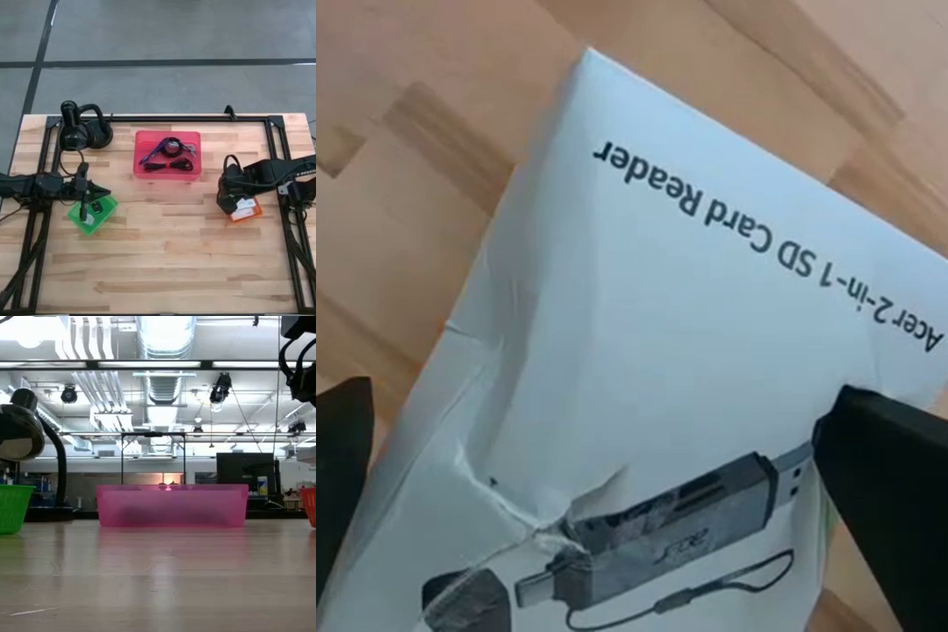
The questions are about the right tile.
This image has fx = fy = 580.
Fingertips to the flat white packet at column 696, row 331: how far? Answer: ~0.027 m
